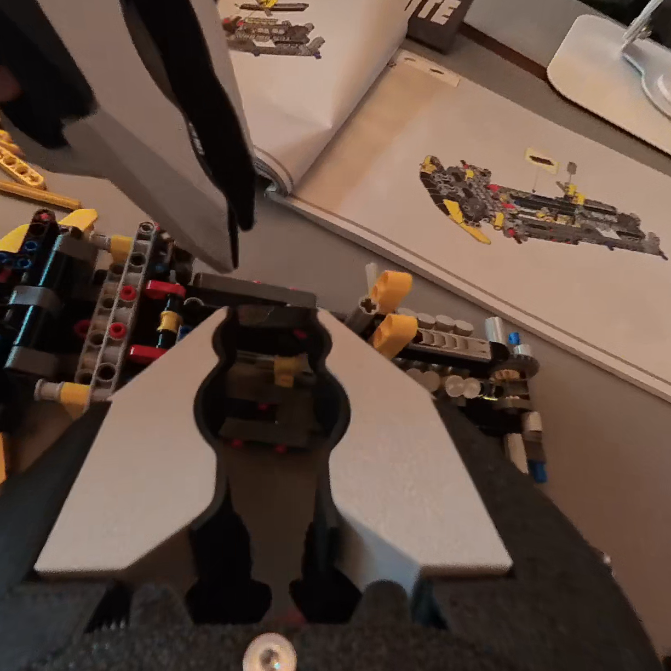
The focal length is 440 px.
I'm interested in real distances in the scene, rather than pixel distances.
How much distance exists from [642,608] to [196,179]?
8.98 inches

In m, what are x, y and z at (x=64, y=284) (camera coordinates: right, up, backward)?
(-0.101, 0.019, -0.152)

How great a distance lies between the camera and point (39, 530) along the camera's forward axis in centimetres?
6.1

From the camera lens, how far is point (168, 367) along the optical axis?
0.327ft

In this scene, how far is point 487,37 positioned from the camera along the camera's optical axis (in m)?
0.398

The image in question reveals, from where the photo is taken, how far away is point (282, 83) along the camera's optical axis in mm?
268

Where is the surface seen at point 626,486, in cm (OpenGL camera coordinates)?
(12.7, -6.9, -21.3)

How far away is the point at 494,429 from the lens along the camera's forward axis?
0.620ft

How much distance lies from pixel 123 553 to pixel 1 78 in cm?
10.3

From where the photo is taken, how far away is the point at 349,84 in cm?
27.7

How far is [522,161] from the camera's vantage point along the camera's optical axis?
316mm

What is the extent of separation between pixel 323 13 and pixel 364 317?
0.257 m

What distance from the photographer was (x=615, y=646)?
58 millimetres

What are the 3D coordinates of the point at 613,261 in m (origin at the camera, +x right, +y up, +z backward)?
(0.161, 0.042, -0.290)

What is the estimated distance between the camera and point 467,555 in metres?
0.066
